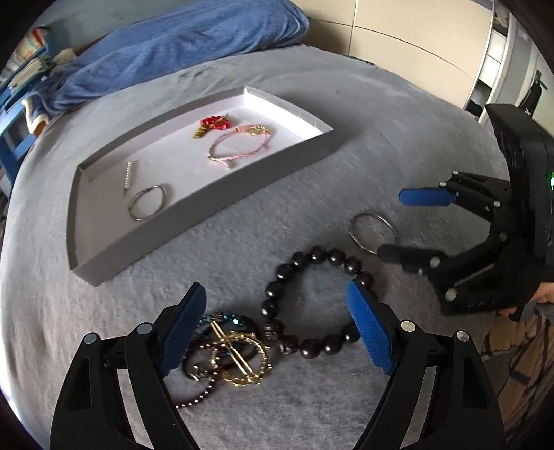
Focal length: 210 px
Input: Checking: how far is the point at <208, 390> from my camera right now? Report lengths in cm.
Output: 10.4cm
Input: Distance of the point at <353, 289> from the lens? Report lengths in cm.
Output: 10.7cm
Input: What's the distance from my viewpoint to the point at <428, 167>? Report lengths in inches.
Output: 9.5in
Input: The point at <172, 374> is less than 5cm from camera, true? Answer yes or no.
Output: no
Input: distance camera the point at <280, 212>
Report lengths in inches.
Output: 7.4in
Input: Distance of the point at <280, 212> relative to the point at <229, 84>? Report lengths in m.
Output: 0.400m
